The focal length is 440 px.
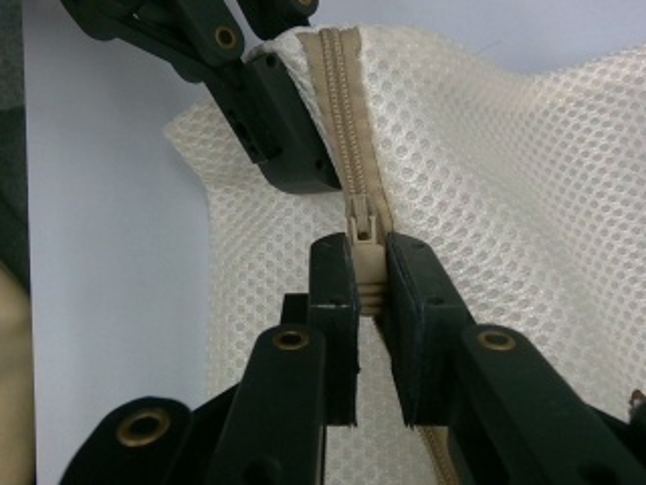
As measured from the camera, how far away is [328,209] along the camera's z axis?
4.91 inches

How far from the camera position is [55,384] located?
160 mm

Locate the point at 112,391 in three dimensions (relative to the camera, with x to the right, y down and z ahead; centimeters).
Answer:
(-7.7, 5.4, 16.0)

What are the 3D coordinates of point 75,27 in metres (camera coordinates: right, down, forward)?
(-0.105, -0.091, 0.186)

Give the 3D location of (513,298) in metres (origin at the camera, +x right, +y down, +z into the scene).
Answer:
(0.051, 0.015, 0.116)

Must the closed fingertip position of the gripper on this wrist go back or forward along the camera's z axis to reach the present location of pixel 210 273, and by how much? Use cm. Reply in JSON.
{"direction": "forward", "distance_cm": 4.3}

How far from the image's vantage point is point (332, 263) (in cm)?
8.4

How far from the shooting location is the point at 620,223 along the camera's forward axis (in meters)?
0.143

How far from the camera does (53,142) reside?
0.574 ft

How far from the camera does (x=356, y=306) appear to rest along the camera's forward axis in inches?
2.91

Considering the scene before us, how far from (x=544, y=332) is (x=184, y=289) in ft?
0.394

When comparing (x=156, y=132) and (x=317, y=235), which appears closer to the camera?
(x=317, y=235)

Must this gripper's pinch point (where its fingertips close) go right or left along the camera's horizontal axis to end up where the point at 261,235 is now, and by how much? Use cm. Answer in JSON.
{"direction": "left", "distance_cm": 3.0}

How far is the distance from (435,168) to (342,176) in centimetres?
2.7

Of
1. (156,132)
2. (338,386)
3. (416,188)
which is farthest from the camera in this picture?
(156,132)

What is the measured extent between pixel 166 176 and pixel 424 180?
11.0cm

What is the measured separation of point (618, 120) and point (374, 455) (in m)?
0.133

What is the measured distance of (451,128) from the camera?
0.124 metres

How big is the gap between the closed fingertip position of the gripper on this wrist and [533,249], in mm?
49

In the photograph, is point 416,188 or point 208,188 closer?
point 416,188

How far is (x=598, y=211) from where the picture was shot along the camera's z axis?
0.145 meters

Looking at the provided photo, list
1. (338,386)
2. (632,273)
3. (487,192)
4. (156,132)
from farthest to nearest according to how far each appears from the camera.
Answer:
(156,132) > (632,273) > (487,192) > (338,386)

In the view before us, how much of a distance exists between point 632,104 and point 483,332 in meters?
0.124

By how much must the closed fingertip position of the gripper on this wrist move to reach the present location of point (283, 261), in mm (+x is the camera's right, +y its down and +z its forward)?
(-22, -1, 17)

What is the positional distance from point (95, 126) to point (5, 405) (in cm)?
12.7

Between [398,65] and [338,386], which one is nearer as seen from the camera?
[338,386]

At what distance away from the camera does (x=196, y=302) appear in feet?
0.533
